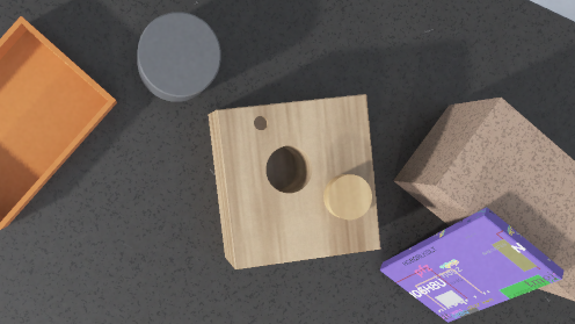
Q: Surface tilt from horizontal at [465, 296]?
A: About 56°
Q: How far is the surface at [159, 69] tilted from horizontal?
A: About 0°
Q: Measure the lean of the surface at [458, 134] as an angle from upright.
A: About 0°
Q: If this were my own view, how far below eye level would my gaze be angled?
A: About 78°
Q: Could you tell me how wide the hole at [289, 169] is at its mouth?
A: About 2.5 centimetres
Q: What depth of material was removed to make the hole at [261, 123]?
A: About 0.4 centimetres
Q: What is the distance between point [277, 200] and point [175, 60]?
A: About 8.9 centimetres
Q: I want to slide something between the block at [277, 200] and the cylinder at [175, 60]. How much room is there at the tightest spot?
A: About 1.2 centimetres
